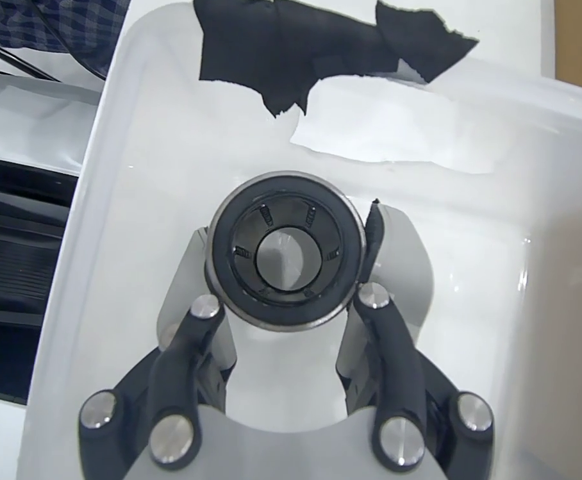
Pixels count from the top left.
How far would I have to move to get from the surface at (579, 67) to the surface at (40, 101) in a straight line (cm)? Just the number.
58.6

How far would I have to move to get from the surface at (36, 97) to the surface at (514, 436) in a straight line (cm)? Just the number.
62.7

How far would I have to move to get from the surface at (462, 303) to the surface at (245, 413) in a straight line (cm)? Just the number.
12.7

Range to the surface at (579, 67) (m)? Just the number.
0.148

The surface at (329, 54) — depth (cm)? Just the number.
7.4

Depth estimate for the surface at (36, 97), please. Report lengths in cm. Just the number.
41.7

